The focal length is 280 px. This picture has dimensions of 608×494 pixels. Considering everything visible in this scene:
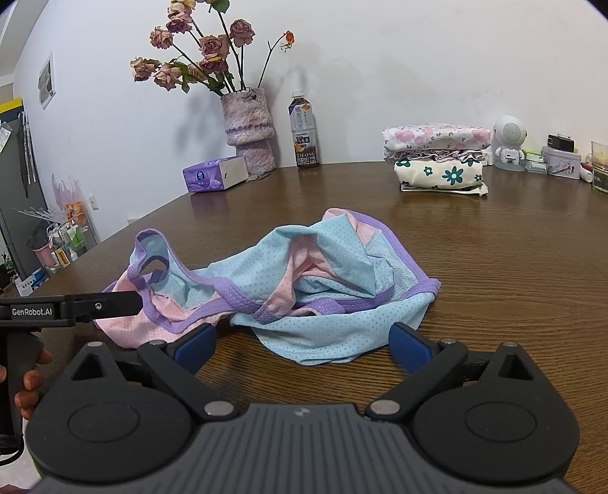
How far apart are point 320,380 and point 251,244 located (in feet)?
0.72

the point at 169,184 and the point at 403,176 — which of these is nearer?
the point at 403,176

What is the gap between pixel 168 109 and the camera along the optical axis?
87.0 cm

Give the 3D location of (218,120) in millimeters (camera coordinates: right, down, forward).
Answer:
(-278, -443, 824)

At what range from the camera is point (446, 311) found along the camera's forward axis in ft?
0.61

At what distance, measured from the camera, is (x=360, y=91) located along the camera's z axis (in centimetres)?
63.1

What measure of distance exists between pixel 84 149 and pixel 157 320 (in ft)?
5.38

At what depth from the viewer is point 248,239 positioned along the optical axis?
0.36m

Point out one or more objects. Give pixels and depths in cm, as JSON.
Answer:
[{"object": "crumpled garment", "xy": [304, 281], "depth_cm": 17.4}]

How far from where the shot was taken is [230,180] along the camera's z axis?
0.64 meters

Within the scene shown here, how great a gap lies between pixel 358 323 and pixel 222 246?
242mm

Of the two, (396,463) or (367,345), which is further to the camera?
(367,345)

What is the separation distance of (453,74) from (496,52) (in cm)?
14.5

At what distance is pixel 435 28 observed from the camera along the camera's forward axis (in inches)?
18.43

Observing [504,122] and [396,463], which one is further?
[504,122]

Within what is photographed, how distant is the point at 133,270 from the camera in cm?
23.3

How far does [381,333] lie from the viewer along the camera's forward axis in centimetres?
15.8

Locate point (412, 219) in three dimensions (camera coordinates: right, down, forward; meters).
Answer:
(0.136, -0.047, 0.334)
